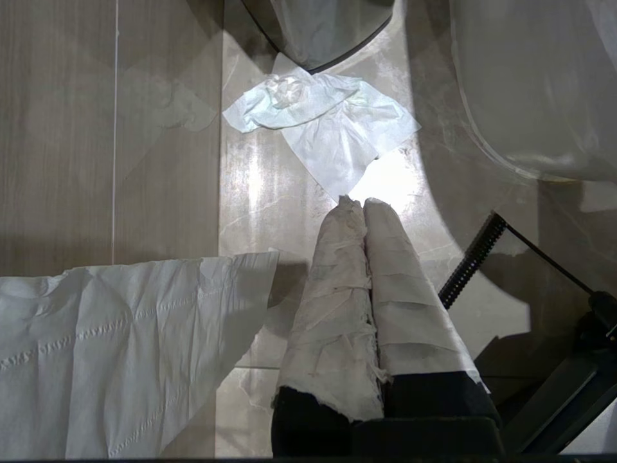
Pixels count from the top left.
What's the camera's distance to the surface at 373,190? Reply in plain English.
611 millimeters.
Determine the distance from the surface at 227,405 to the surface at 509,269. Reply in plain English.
About 459 millimeters.
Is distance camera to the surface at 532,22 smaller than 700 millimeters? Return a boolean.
true
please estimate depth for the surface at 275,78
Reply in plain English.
Roughly 603 millimeters from the viewpoint.
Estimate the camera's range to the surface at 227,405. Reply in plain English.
I'd say 606 millimeters.
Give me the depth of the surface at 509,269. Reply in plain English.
The depth is 601 millimeters.
